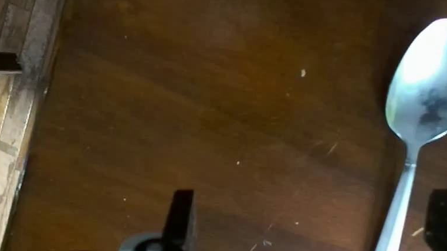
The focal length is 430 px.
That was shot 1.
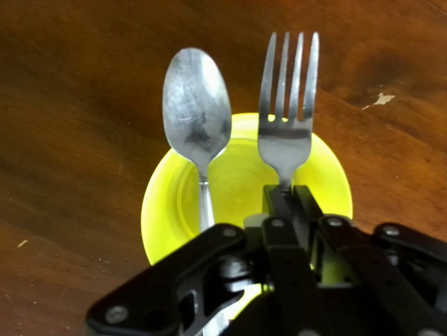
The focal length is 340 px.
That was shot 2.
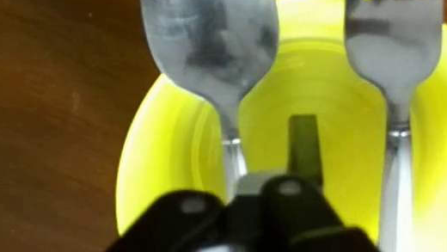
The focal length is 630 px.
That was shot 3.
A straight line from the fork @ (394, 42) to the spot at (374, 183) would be 8.1 centimetres long.
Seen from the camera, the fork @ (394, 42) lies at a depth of 16.6 centimetres.
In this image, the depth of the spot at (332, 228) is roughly 10.7 centimetres.
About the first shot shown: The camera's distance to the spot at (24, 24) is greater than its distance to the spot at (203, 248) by 79.9 centimetres.
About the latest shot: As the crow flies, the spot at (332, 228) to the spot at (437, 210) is 13.7 centimetres.
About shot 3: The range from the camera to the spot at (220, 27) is 15.2 centimetres.
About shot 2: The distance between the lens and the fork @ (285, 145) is 17.6 centimetres.
